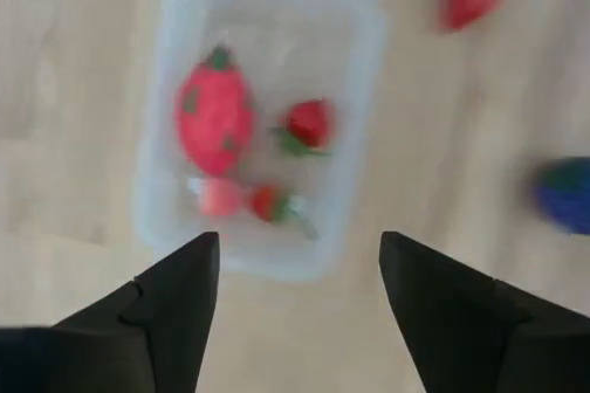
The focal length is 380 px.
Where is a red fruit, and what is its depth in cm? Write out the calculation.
Position in the image: (214, 114)
Edges: (204, 61), (225, 173)
Span in pixels = sqrt((225 - 204)^2 + (173 - 61)^2) = 114 px
True span: about 6.7 cm
Depth = focal length * true span / span in pixels = 380 * 6.7 / 114 = 22.3 cm
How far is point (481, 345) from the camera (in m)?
0.064
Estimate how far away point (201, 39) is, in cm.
25.8
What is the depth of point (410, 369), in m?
0.284
